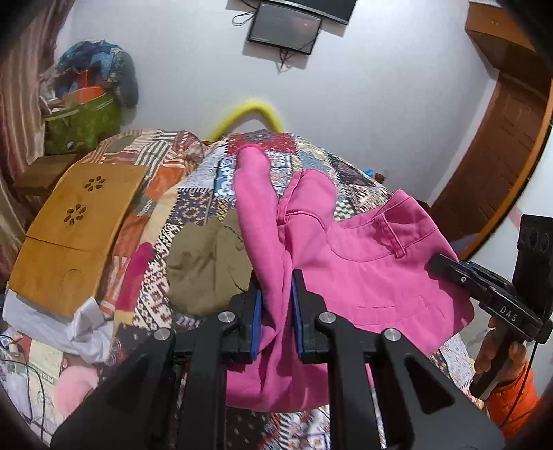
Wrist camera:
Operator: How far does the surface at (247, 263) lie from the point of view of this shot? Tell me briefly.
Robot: The surface at (247, 263) sits 36.3 cm from the camera.
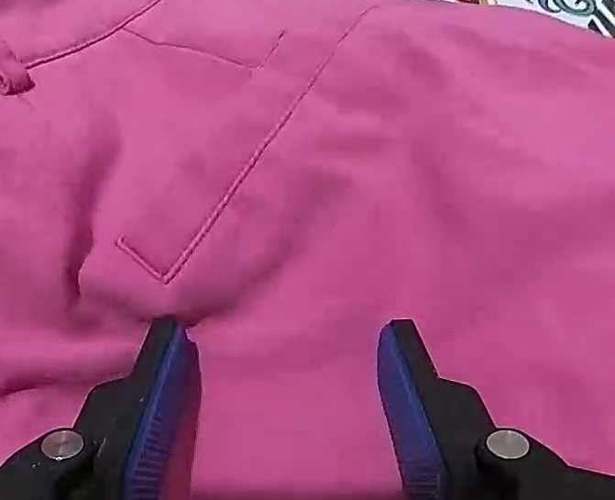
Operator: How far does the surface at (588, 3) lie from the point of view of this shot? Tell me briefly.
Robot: The surface at (588, 3) sits 19.8 cm from the camera.
